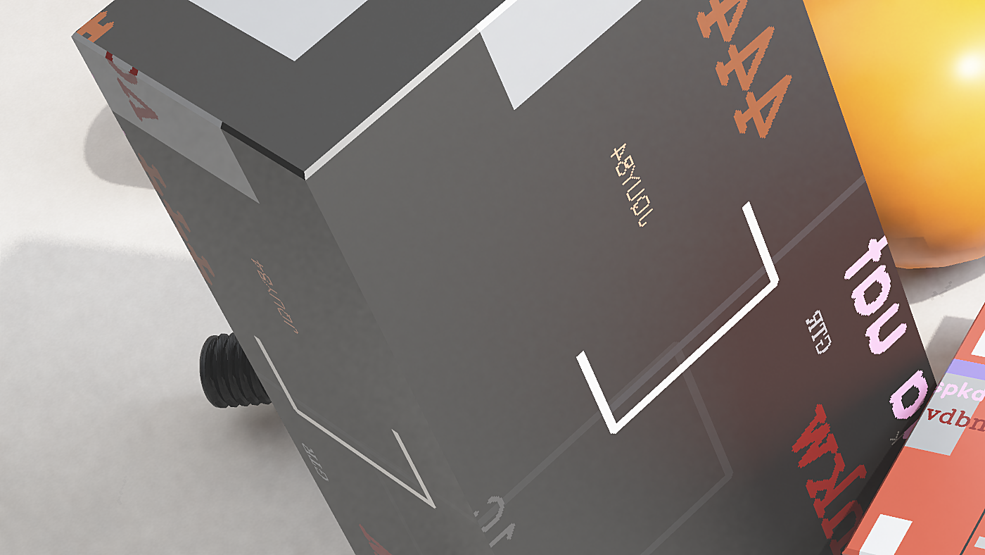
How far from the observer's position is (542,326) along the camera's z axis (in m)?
0.562

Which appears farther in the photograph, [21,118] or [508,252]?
[21,118]

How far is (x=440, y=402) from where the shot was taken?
1.817 feet

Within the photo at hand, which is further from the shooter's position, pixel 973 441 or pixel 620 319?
pixel 973 441

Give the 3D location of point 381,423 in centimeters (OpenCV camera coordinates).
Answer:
(-1.9, 2.5, 57.5)

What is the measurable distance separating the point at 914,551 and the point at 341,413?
0.105 m

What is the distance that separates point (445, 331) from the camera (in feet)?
1.799

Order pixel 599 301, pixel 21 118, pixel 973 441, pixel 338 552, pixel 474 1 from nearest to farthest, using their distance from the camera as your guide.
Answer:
pixel 474 1, pixel 599 301, pixel 973 441, pixel 338 552, pixel 21 118

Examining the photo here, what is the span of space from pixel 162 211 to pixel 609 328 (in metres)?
0.231

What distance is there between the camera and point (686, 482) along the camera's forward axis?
602 mm

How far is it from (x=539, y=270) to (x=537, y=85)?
0.034 meters

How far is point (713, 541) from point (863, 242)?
0.197 ft

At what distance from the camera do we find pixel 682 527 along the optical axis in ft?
1.988

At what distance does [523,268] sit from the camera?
1.818 feet

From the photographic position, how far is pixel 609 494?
1.934 ft

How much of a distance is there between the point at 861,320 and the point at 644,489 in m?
0.054

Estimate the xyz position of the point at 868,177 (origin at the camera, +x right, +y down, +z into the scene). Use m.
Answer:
(0.072, -0.019, 0.652)

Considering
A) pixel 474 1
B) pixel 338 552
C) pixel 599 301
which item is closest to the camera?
pixel 474 1

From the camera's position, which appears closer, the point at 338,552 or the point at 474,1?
the point at 474,1

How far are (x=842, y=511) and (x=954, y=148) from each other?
2.86 inches

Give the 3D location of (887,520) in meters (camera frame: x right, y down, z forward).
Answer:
(0.071, 0.044, 0.611)

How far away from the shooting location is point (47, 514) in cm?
72.5

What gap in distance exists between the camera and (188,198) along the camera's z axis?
22.54 inches
